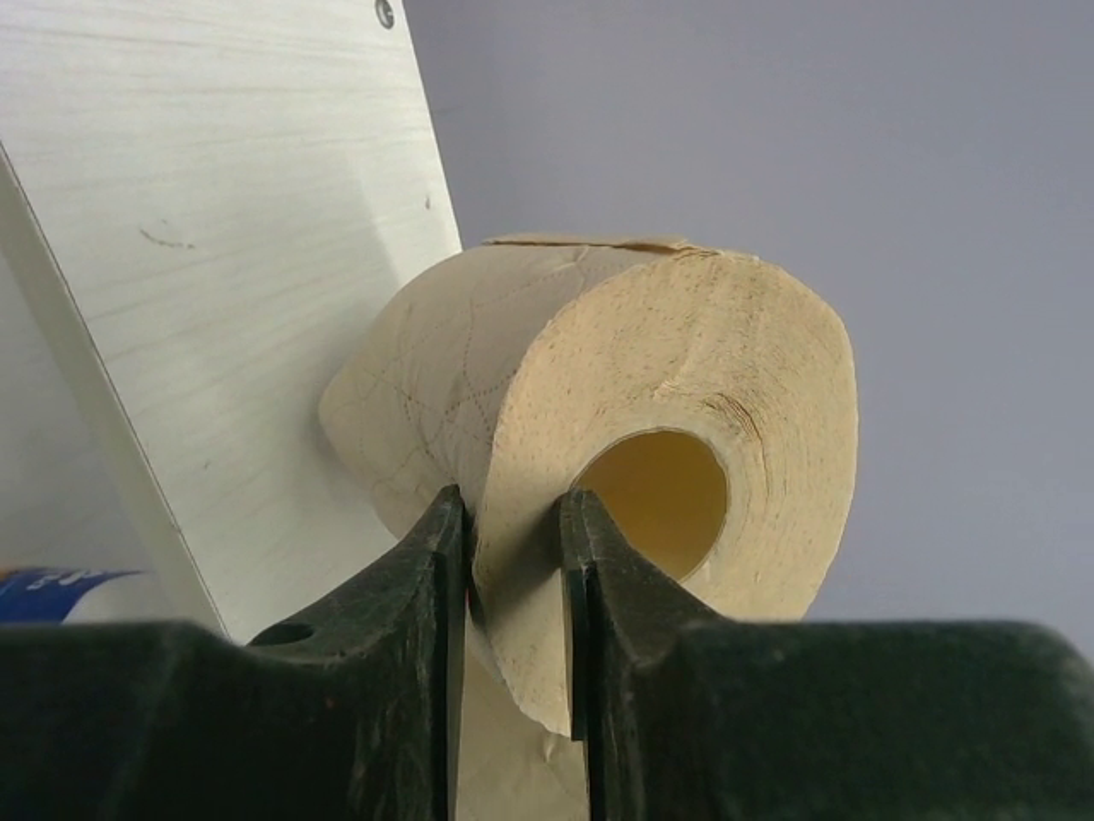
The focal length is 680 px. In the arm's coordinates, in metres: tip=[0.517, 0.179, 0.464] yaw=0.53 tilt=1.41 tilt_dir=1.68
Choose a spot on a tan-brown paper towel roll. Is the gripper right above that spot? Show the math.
Tan-brown paper towel roll: at (662, 375)
Where the gripper would land: (196, 512)
Error right in the picture ≈ -0.008 m, ignoring height (the point only appears right of the landing spot because of the viewpoint)
Error up in the picture ≈ 0.022 m
Picture right, in the arm's axes = (cos(yaw), sin(yaw)) = (cos(0.53), sin(0.53)) = (0.863, 0.506)
Picture up, in the arm's axes = (-sin(yaw), cos(yaw)) = (-0.506, 0.863)
Move = error right * picture right + error up * picture up = -0.008 * (0.863, 0.506) + 0.022 * (-0.506, 0.863) = (-0.018, 0.015) m
New position = tip + move = (0.517, 0.179) + (-0.018, 0.015) = (0.499, 0.194) m
Distance to move = sqrt((-0.018)^2 + 0.015^2) = 0.023 m
Lined up (within 0.02 m)? 0.023 >= 0.02, so no
